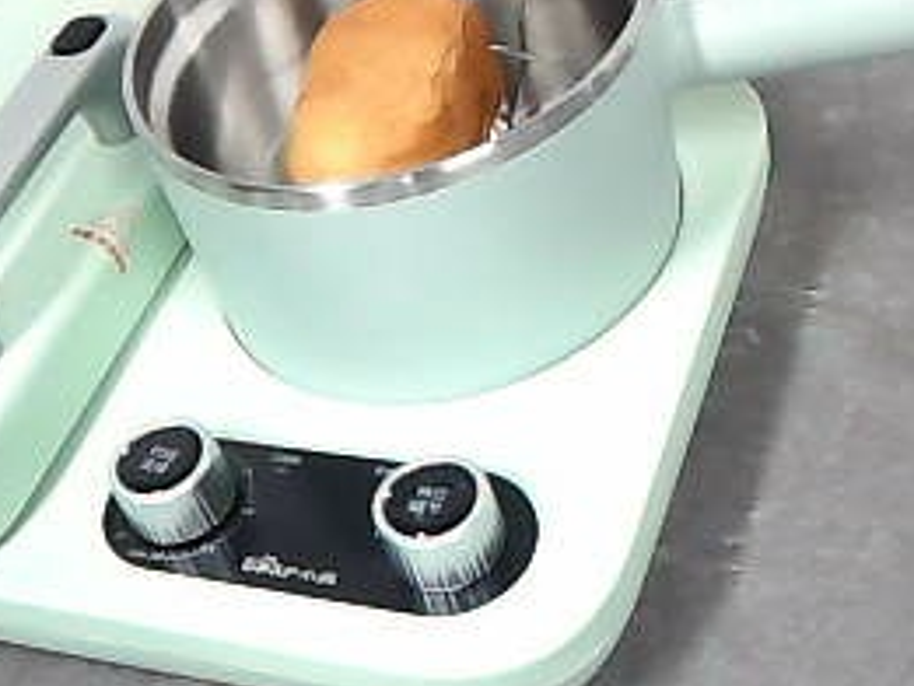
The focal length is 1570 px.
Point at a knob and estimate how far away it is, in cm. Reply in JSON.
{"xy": [169, 477], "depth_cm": 44.9}
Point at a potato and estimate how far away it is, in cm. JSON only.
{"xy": [404, 75], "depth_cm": 44.0}
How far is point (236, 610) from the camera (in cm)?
43.9
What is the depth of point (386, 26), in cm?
44.7
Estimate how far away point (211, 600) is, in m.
0.44
